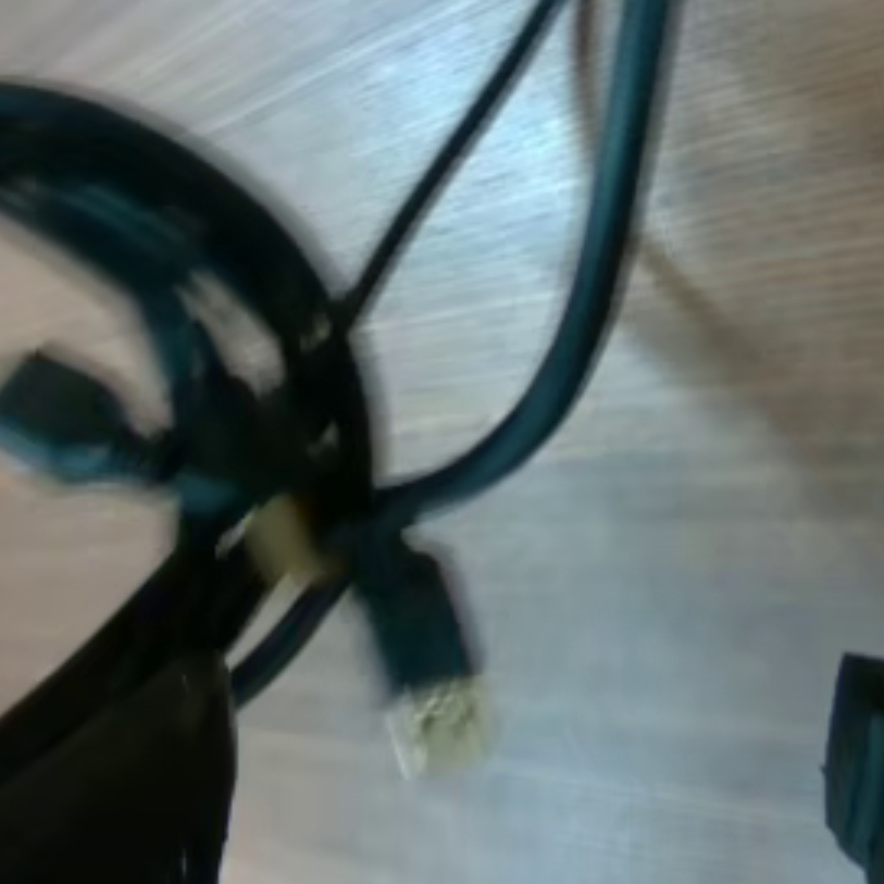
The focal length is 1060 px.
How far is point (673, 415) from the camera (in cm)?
23.0
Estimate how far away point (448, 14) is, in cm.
24.9
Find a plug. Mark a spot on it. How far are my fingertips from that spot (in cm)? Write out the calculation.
Where the fingertips would meet: pixel (544, 709), depth ≈ 9.5 cm
Plug: pixel (396, 572), depth ≈ 15.0 cm
Ahead = object depth - fingertip depth = 15.0 - 9.5 = 5.5 cm
Right of the fingertips ≈ -2.1 cm
Down from the fingertips ≈ 0.1 cm
Total distance = √(ahead² + right² + down²) = √(5.5² + (-2.1)² + 0.1²) = 5.9 cm
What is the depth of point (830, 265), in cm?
20.5
